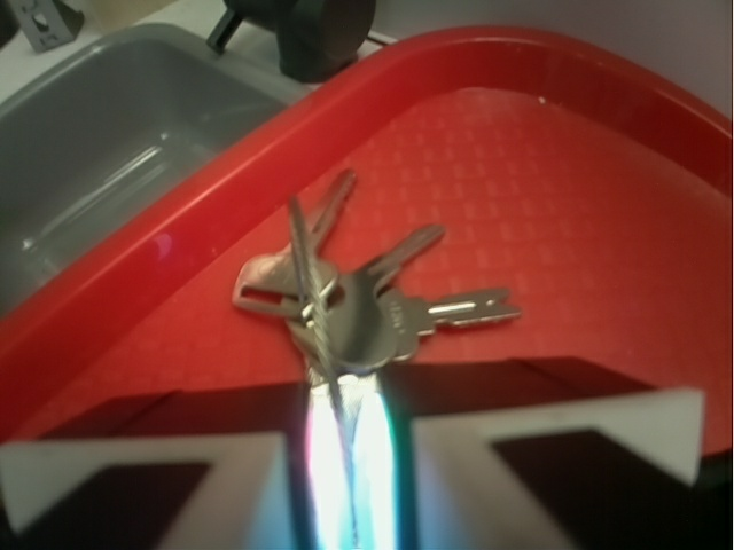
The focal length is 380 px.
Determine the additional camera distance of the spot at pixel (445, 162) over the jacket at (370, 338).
not found
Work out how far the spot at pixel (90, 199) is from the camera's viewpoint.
~211 mm
